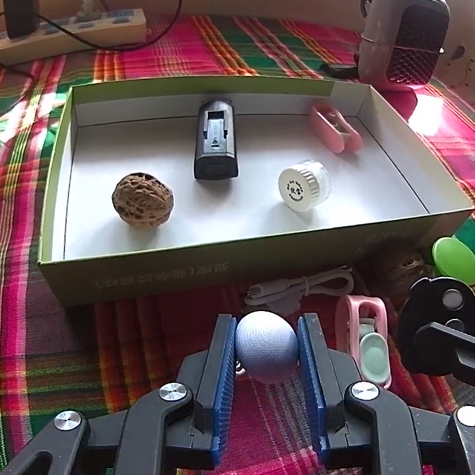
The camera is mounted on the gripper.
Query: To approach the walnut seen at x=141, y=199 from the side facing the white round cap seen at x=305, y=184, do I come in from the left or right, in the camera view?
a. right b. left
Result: a
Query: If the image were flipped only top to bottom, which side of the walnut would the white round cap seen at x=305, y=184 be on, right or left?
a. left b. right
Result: b
